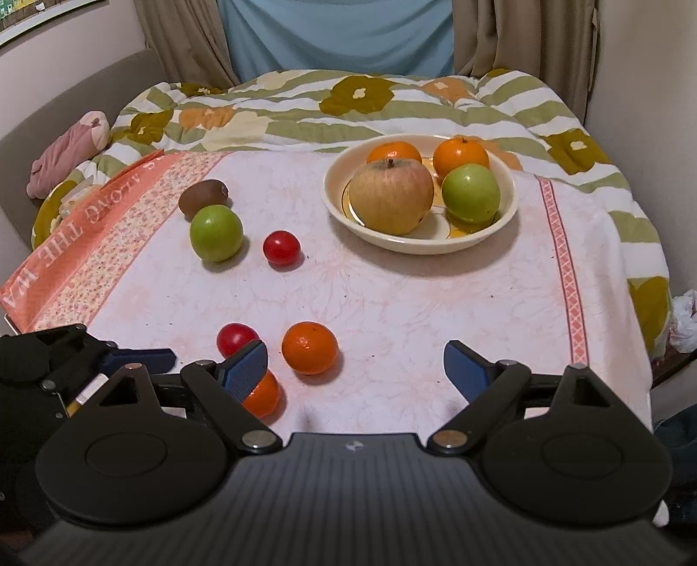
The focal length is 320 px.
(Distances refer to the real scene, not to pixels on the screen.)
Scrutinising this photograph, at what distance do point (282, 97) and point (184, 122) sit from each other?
0.382 m

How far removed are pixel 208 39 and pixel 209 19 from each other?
11.4cm

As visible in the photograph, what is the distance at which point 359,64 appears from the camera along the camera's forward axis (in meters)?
1.362

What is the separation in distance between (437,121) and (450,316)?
0.717m

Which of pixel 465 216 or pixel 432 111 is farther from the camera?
pixel 432 111

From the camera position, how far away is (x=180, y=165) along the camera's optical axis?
0.468 meters

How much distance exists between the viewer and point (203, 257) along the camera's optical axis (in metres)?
0.285

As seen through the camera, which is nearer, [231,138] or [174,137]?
[231,138]

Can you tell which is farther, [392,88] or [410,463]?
[392,88]

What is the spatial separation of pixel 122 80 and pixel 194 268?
147.7 cm

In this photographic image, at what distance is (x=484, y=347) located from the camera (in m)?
0.218

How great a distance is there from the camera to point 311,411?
0.200 m

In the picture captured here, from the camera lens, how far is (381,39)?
49.37 inches

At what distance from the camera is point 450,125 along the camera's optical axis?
0.782 metres

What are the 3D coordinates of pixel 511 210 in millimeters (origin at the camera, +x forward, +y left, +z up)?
(261, -142, 51)

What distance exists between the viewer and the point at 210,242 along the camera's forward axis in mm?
276

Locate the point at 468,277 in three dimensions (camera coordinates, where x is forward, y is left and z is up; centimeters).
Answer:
(26.2, -9.8, -0.8)

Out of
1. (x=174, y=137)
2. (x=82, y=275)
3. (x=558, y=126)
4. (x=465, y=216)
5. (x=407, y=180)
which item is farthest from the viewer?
(x=174, y=137)

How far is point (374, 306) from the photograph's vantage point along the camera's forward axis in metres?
0.253

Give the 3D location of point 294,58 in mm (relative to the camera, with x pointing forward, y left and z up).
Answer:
(1393, 295, 1066)

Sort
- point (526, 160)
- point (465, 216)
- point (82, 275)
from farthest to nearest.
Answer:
point (526, 160) → point (82, 275) → point (465, 216)

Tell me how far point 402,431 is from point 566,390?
13.8 cm

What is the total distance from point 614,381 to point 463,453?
0.210 metres
